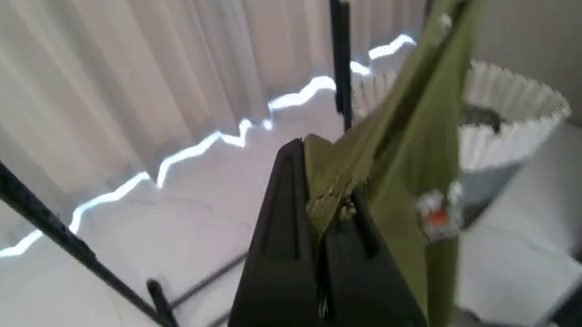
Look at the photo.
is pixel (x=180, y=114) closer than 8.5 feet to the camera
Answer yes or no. yes
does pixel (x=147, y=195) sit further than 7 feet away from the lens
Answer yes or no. no
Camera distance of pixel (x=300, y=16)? approximately 5.0 feet
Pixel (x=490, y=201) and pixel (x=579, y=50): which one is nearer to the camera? pixel (x=490, y=201)
